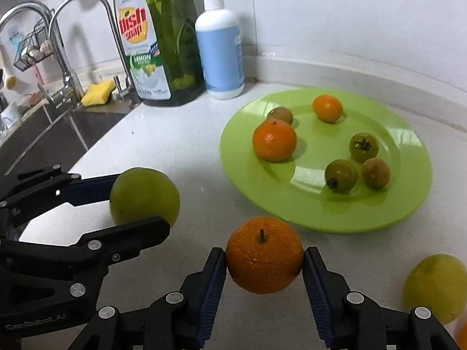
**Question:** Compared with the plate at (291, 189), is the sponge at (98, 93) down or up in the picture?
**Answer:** Up

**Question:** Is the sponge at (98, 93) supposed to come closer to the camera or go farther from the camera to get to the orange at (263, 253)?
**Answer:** Closer

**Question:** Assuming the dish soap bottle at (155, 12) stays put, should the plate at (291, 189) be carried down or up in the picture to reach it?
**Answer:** Up

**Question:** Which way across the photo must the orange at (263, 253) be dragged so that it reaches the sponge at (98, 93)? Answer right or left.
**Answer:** Left

